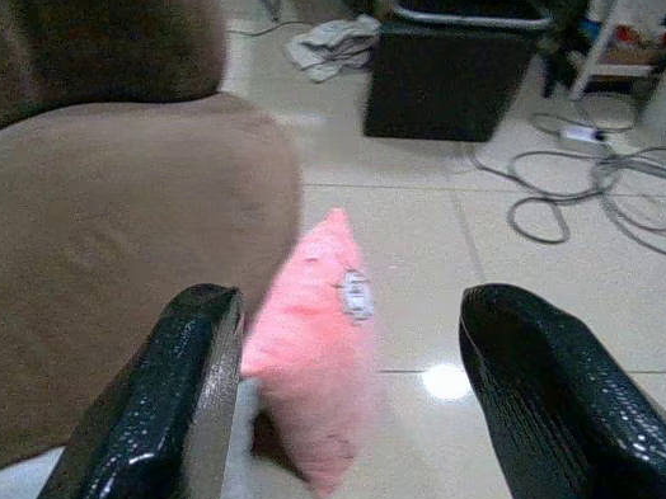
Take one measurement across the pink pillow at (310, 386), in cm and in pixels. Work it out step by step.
Physical size: about 37.5 cm
Endpoints: (300, 241), (318, 496)
Size in the image = sqrt((318 - 300)^2 + (496 - 241)^2) = 256 px
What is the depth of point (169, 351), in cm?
7.0
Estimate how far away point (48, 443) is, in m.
0.49
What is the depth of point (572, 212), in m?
1.26
